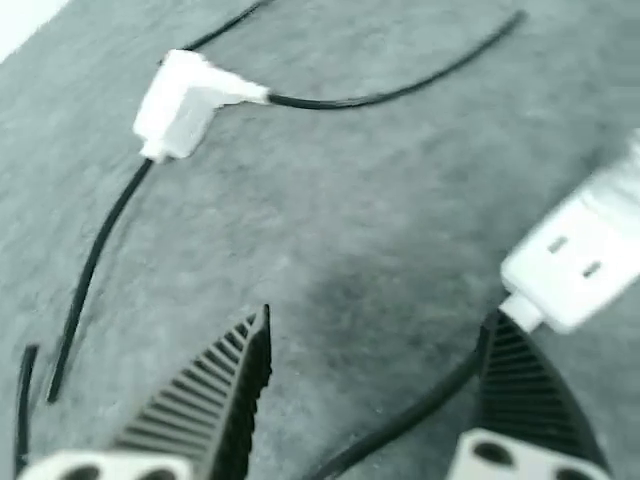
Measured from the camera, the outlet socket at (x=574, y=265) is 12.9 cm away.
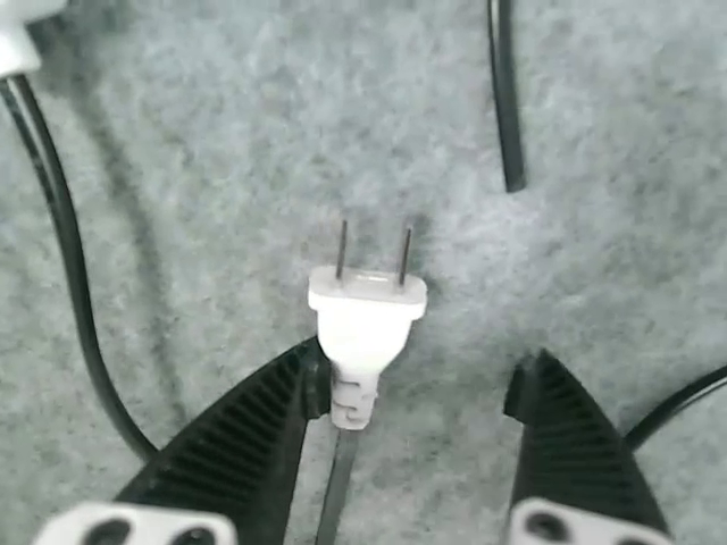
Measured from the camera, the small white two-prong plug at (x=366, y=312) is 10.6 cm away.
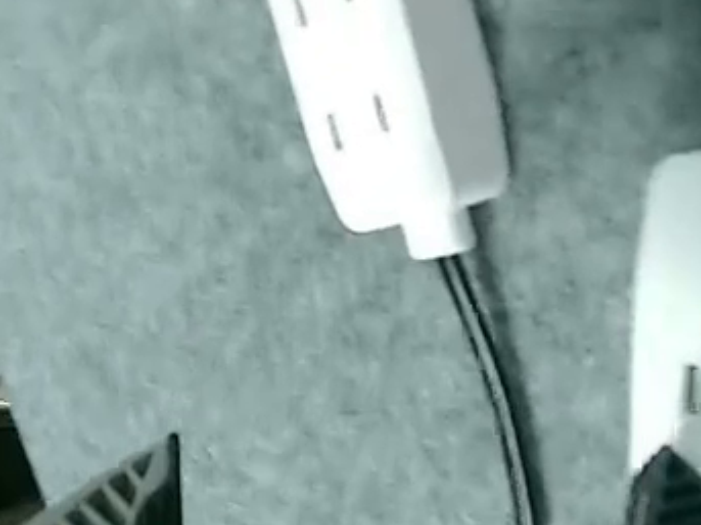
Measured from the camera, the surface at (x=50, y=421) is 35.3 cm away.
